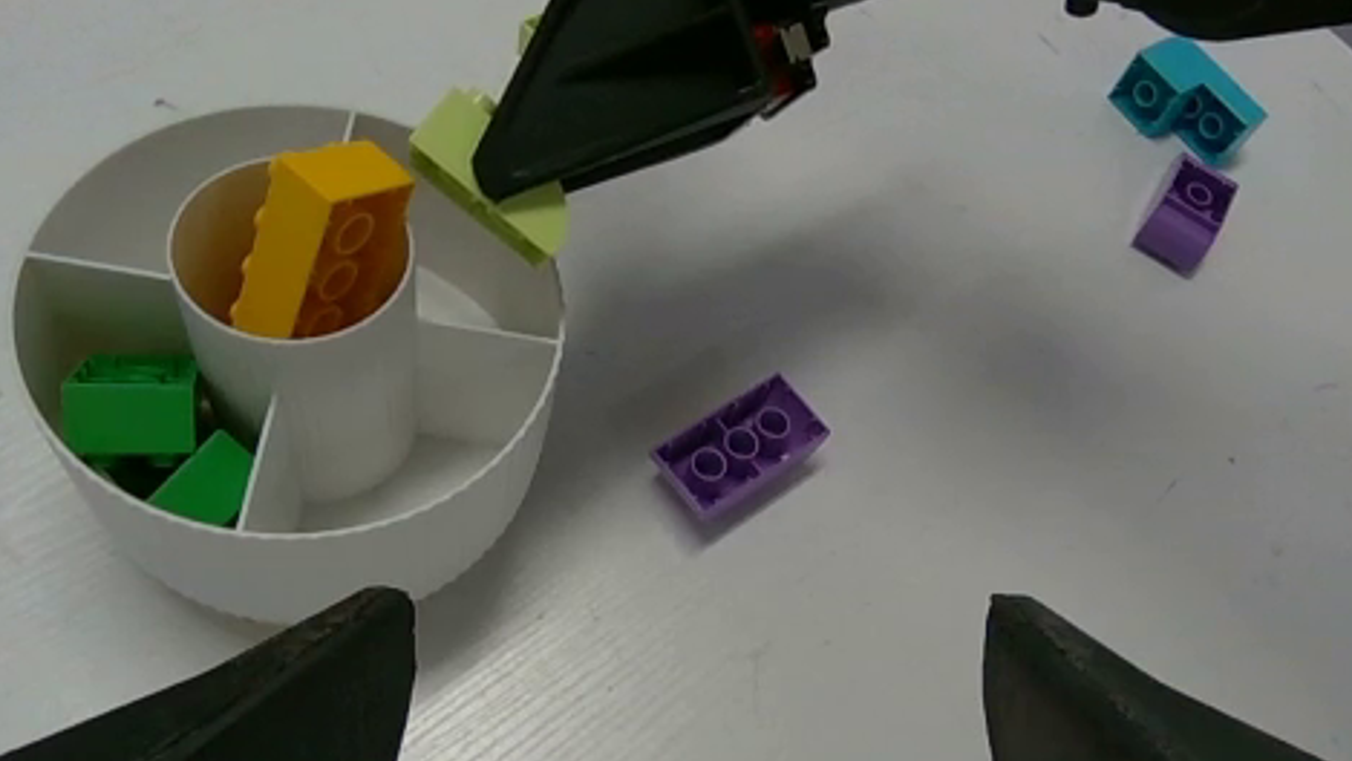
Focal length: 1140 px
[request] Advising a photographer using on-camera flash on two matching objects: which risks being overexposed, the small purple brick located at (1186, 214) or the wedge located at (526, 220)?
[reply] the wedge
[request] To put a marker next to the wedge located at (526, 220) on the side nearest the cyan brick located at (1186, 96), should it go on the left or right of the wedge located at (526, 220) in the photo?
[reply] right
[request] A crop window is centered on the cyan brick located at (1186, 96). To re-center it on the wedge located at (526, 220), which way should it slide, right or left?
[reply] left
